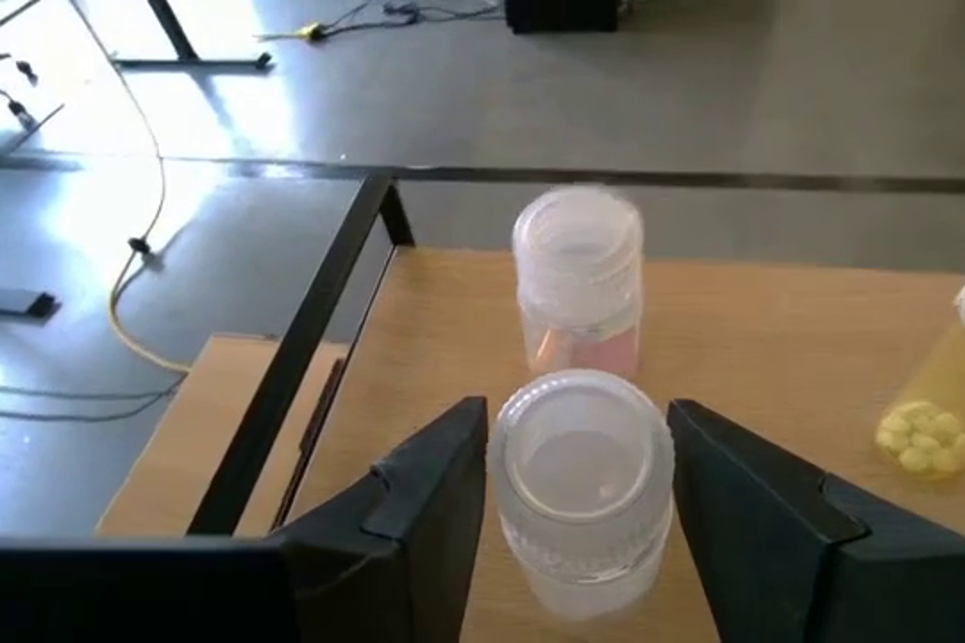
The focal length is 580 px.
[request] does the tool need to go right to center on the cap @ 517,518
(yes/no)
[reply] No
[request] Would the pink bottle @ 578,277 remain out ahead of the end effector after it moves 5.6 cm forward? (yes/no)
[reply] No
